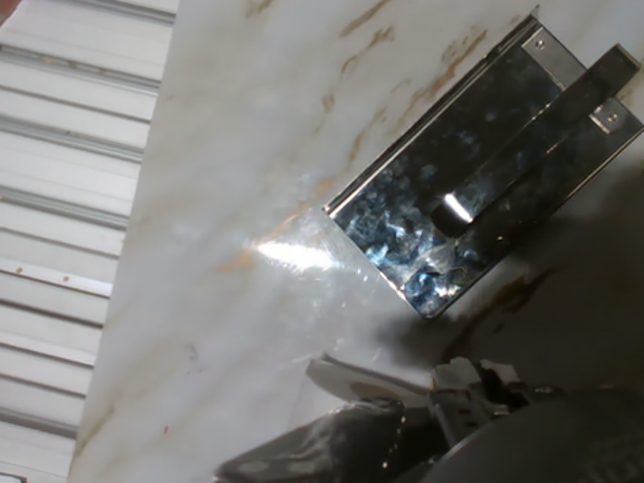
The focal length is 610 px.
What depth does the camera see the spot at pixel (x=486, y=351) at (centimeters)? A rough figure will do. That's 39 centimeters.
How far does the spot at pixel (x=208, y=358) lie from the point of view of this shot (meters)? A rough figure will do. About 0.40 meters from the camera.
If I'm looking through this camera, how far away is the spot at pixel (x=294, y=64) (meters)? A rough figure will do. That's 0.40 meters.
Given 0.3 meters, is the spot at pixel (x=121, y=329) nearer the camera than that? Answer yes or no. No
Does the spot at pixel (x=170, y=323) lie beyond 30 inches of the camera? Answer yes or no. No
